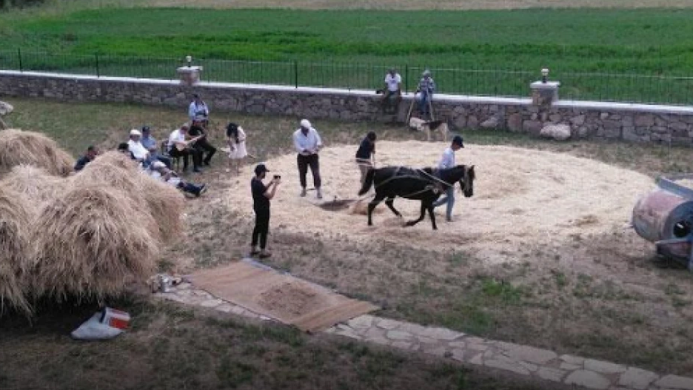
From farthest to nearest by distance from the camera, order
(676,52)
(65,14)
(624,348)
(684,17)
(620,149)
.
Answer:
(65,14) > (684,17) > (676,52) > (620,149) > (624,348)

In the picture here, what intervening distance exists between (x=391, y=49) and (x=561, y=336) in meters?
24.2

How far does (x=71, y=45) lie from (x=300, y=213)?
25.6 meters

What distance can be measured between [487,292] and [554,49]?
70.5 feet

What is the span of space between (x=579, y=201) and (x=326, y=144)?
275 inches

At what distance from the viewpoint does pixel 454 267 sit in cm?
1346

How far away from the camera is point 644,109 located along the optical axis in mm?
20312

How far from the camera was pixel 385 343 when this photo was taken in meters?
11.1

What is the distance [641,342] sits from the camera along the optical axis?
10919mm

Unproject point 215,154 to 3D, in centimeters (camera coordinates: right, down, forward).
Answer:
(-292, -91, 2080)

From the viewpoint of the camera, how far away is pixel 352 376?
402 inches

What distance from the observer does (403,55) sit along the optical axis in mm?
33181

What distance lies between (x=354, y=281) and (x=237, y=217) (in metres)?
3.79

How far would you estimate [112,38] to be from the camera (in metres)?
40.6

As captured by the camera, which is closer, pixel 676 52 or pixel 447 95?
pixel 447 95

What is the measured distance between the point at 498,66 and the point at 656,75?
512 centimetres

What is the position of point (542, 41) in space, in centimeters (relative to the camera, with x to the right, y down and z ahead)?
(751, -591, 3600)

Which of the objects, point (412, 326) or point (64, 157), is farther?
point (64, 157)

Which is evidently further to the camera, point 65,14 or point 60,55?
point 65,14

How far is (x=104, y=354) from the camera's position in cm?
1088

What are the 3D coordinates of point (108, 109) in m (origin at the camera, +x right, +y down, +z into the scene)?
(-6.70, -2.40, 26.27)

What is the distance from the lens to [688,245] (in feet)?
43.1

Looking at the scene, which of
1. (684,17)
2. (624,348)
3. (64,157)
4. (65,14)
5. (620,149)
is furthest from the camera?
(65,14)
